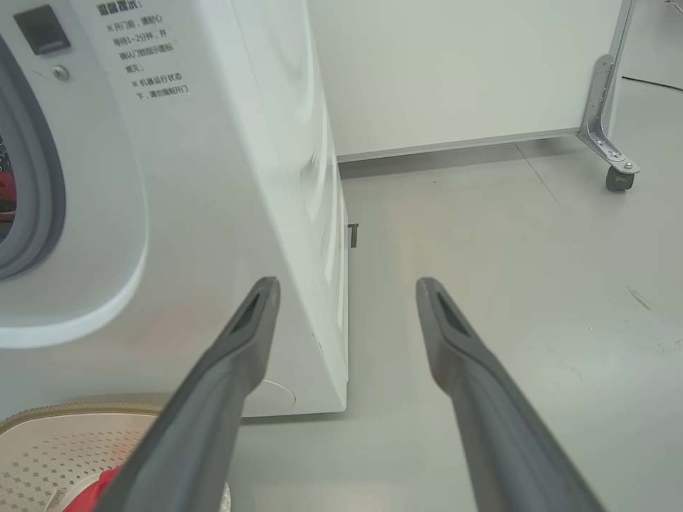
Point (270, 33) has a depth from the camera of 0.29 m.
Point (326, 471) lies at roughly 0.41 m from the camera.
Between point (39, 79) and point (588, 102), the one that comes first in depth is point (39, 79).
